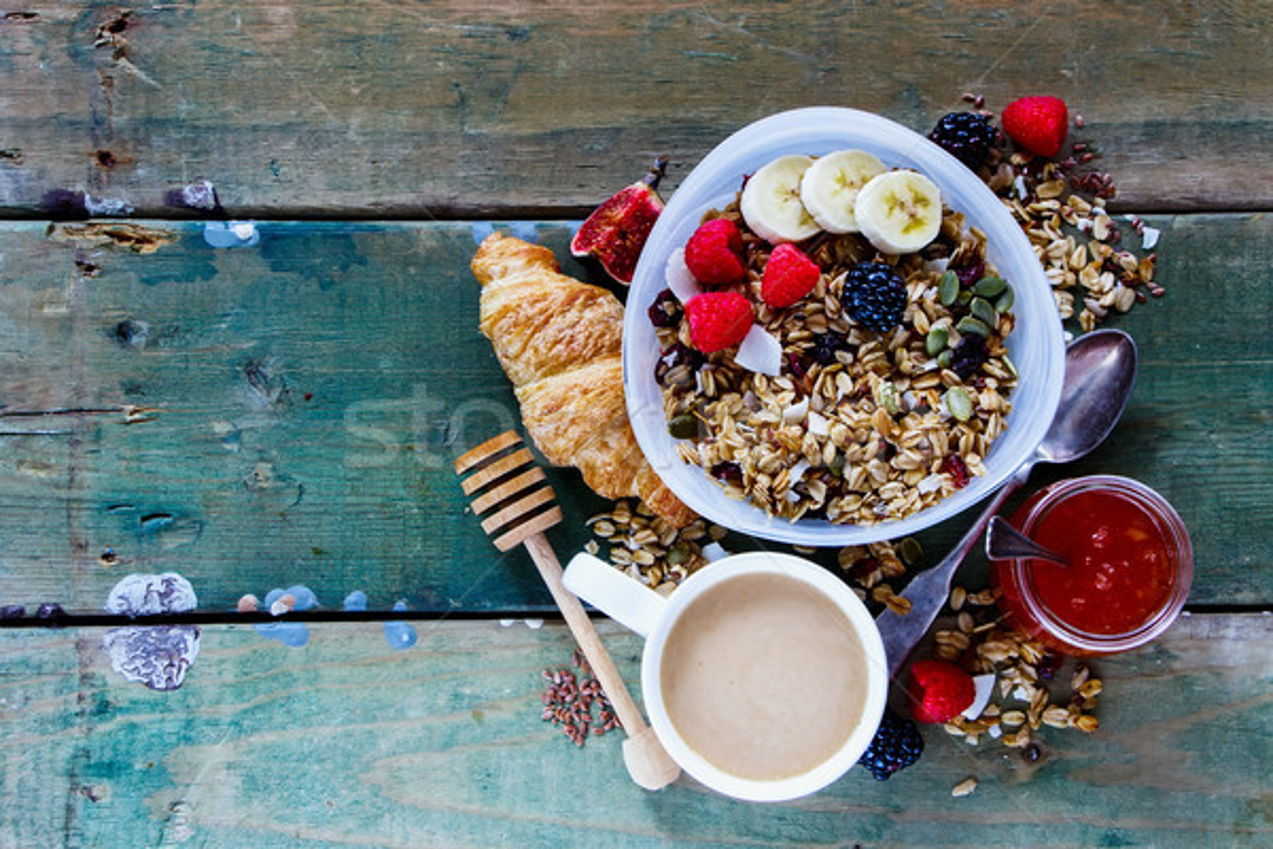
Query: Depth estimate for the metal spoon @ (x=1064, y=442), please.
Result: 52.6 cm
Query: From the camera, how far is the point at (x=1180, y=181)?
Result: 54.5 cm
Query: the camera and the glass jar of jam more than 30 cm apart? (Y/N)
Result: Y
Query: Between the wooden honey dipper @ (x=525, y=525) and the point at (x=73, y=627), what's the distance?
Result: 19.2 cm
Query: What's the 3D distance the white ceramic bowl @ (x=960, y=196) to the white coffee mug @ (x=671, y=612)?
Result: 18.7 cm
